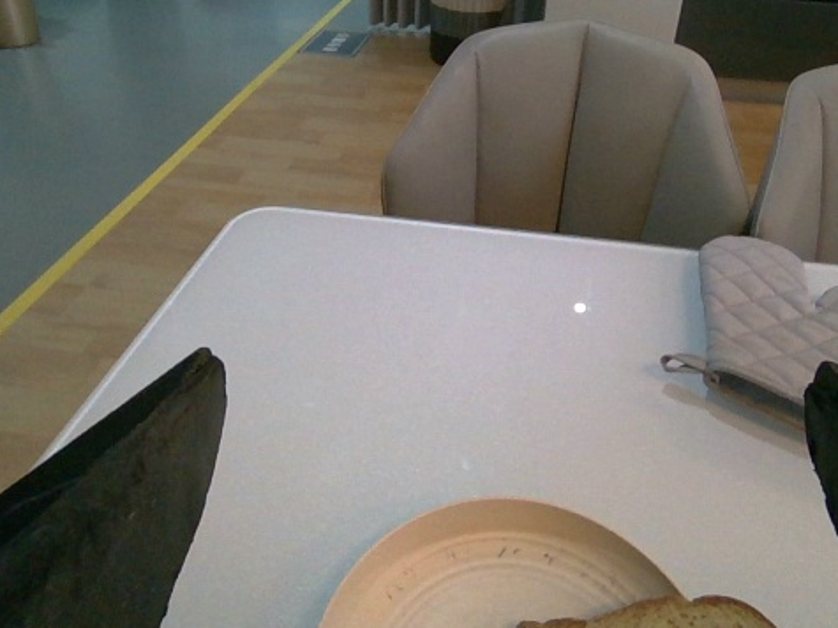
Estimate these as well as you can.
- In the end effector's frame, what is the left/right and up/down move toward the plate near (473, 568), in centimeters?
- Right 0.8 centimeters; down 33.0 centimeters
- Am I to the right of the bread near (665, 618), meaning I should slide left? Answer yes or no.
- No
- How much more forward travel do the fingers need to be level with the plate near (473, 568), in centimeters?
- Approximately 19.4 centimeters
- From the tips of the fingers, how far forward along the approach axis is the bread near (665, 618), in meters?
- Approximately 0.152 meters
